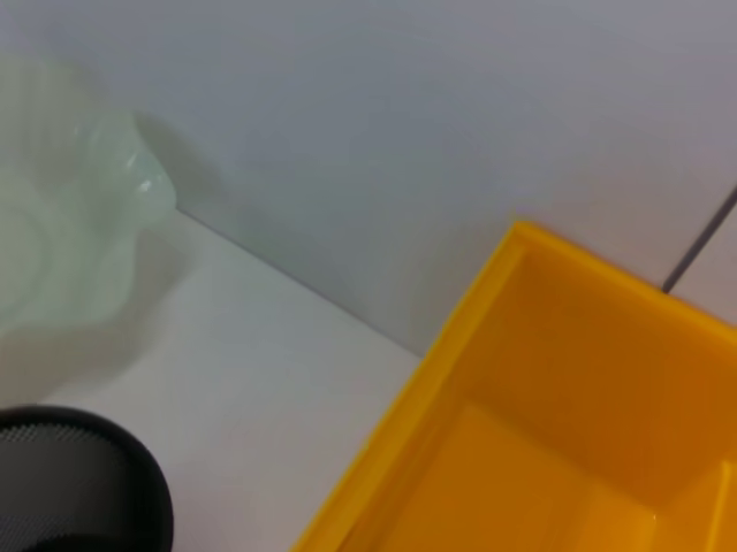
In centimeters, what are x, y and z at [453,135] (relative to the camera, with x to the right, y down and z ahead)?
(3.2, -6.0, 29.2)

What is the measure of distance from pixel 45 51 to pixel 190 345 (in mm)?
195

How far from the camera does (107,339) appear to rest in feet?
1.159

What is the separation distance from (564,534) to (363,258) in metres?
0.167

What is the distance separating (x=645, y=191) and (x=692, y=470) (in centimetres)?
14.1

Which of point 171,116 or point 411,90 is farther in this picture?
point 171,116

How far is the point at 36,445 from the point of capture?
218mm

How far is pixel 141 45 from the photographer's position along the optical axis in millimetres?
357

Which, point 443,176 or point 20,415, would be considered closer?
point 20,415

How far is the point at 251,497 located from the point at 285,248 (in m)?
0.141

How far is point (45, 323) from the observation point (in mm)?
349

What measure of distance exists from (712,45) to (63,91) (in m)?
0.324

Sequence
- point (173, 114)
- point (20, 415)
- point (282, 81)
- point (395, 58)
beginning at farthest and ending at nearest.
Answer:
point (173, 114), point (282, 81), point (395, 58), point (20, 415)

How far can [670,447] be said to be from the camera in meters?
0.322

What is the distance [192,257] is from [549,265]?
0.207 metres

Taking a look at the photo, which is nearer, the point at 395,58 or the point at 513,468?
the point at 395,58

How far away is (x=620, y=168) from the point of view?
0.862 ft

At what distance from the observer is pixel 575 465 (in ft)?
1.178

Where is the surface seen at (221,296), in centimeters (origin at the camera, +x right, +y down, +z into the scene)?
(-8.5, 1.0, 38.6)

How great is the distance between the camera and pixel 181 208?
423 millimetres

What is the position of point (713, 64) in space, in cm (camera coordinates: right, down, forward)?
(10.8, -6.8, 22.6)

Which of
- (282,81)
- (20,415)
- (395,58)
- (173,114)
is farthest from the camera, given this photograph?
(173,114)

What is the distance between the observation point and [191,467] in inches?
12.54
